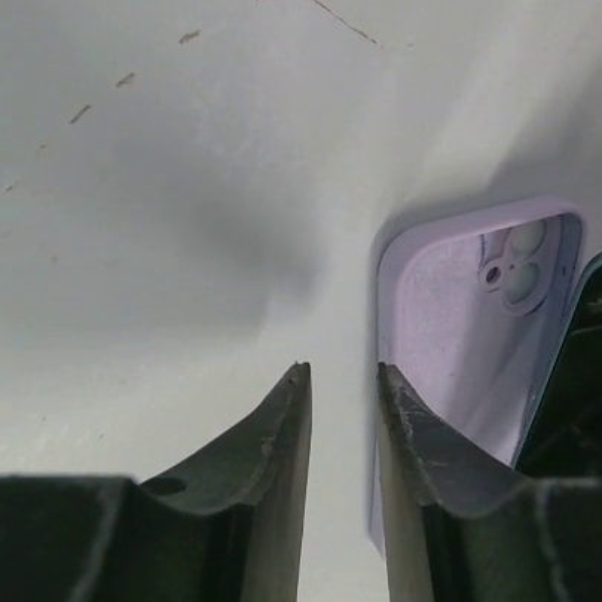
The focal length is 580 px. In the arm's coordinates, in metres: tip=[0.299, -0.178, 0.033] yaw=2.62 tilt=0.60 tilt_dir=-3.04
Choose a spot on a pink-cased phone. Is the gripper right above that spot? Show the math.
Pink-cased phone: pixel (474, 286)
Where the gripper would land: (299, 329)
Gap right in the image ~ 0.065 m
Gap up in the image ~ -0.003 m
Image right, in the arm's axes = (cos(yaw), sin(yaw)) = (cos(2.62), sin(2.62)) = (-0.867, 0.498)
Image up, in the arm's axes = (-sin(yaw), cos(yaw)) = (-0.498, -0.867)
Move = gap right * image right + gap up * image up = 0.065 * (-0.867, 0.498) + (-0.003) * (-0.498, -0.867) = (-0.055, 0.035) m
Goal = tip + move = (0.299, -0.178) + (-0.055, 0.035) = (0.244, -0.143) m
Length of the move = sqrt((-0.055)**2 + 0.035**2) = 0.065 m
Lined up (within 0.02 m)? 0.065 >= 0.02, so no
